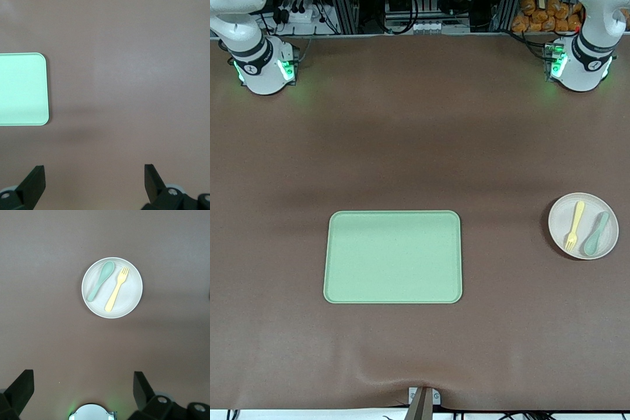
**Identify whichever of the spoon @ (100, 281) and the spot at (33, 390) lies farther from the camera. Reply in plain English.**
I'd go with the spoon @ (100, 281).

**At what distance from the camera does the plate @ (130, 300) appear? Reply in plain English.**
Estimated at 59.0 cm.

**What depth would a depth sensor at the camera report for the spot at (79, 336)? Reply in plain English.**
About 61.7 cm from the camera.

**How far away does the fork @ (117, 288) sit from the point where this was shot? Reply in plain English.**
Depth: 57.6 cm.

**Distance of the spot at (193, 377) from the lens? Reply in plain English.**
Around 67.6 cm.

